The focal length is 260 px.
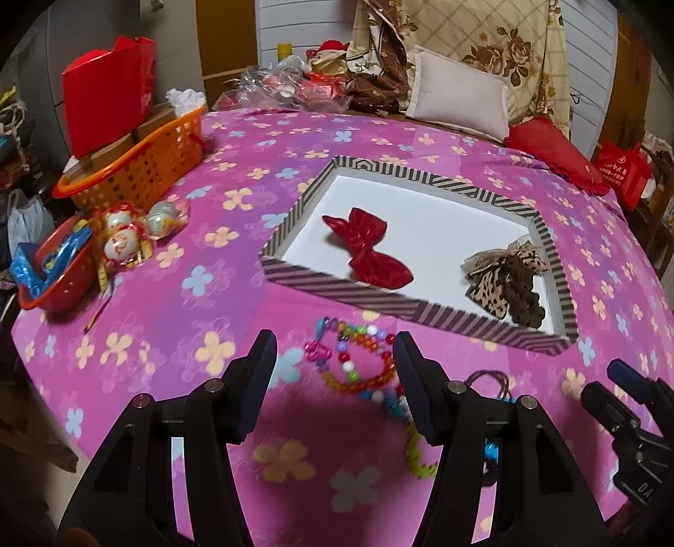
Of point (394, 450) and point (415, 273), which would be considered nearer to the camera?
point (394, 450)

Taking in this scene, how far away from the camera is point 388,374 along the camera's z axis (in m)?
0.194

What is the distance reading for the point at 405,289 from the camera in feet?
0.818

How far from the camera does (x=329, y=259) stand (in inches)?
10.77

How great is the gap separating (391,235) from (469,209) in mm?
149

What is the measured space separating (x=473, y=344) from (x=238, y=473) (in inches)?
8.94

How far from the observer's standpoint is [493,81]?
0.682m

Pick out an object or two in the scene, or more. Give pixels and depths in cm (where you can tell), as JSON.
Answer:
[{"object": "orange basket", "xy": [139, 164], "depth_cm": 29.0}, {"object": "red bowl", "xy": [55, 274]}, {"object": "multicoloured bead bracelet", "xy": [352, 358]}, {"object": "brown scrunchie", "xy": [508, 274], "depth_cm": 23.1}, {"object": "red box", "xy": [105, 97]}, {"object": "red cushion", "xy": [552, 152]}]

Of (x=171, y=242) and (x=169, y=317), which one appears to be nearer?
(x=169, y=317)

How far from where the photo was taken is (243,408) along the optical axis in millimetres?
71

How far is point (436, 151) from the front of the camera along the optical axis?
0.479 m

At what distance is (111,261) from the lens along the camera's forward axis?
0.242 m

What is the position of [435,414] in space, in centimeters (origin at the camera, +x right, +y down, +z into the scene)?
(3.1, 4.2, 6.6)

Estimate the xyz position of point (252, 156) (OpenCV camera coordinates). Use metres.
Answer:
(-0.159, -0.234, 0.453)

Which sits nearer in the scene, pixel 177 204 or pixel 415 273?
pixel 415 273

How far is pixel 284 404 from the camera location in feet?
0.590

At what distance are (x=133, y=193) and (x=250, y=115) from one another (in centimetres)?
49.3

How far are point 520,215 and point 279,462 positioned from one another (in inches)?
17.00
